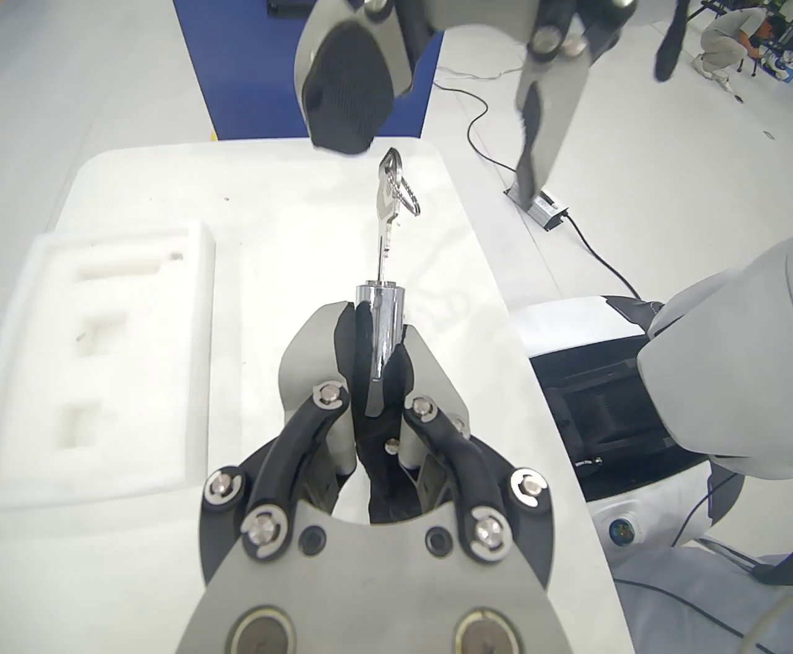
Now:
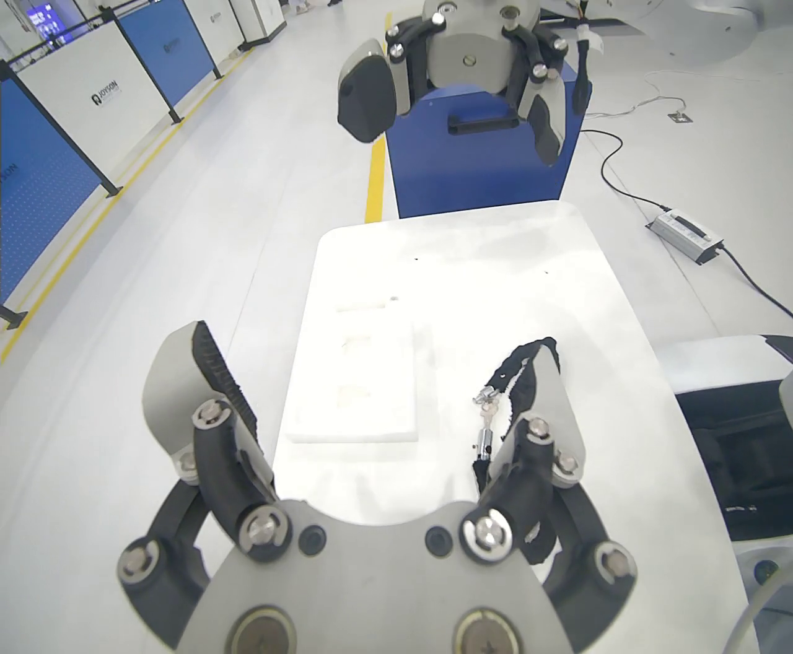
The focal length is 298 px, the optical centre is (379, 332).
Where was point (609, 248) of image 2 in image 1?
[472, 212]
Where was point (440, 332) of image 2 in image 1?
[250, 307]
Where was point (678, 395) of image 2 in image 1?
[531, 358]
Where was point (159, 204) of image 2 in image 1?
out of view
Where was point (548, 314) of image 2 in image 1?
[397, 278]
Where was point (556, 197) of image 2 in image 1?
[416, 134]
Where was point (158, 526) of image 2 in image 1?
on the gripper
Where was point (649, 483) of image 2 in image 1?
hidden
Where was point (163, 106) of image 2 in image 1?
out of view
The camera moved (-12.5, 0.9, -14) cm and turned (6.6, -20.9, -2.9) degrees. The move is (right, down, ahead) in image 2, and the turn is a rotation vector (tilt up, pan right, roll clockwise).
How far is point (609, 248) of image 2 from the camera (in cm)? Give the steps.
Match in image 1: (472, 212)
Lens distortion: too large to triangulate
Estimated depth: about 132.3 cm
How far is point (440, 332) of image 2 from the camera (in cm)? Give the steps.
Match in image 1: (250, 307)
Lens distortion: small
Without the rotation = (250, 307) rotated by (-6.6, 20.9, 2.9) degrees = (367, 339)
Parallax in x = 367 - 440 = -73 px
Pixels from centre = 367 - 379 = -12 px
Depth = (focal length * move right - pixels from centre * move ahead) / parallax = (298 * (-12.5) - (-12) * (-14)) / (-73) = (-3725 - 168) / (-73) = -3893 / (-73) = 53.3 cm
